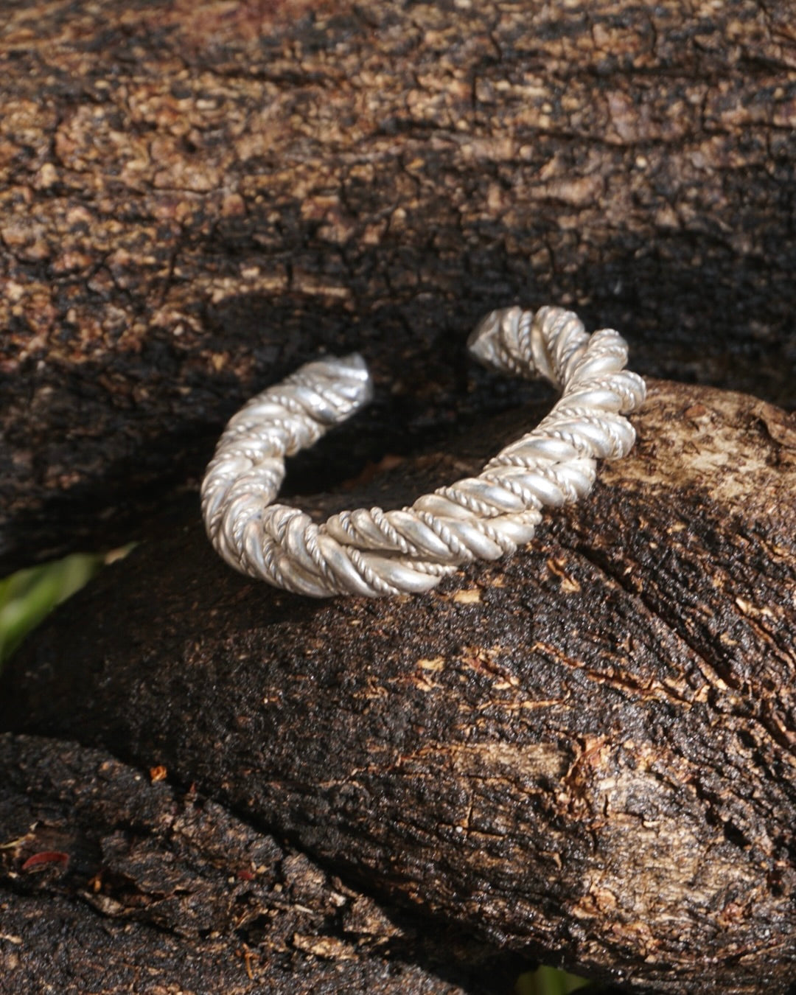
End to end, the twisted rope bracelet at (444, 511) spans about 0.068 meters.
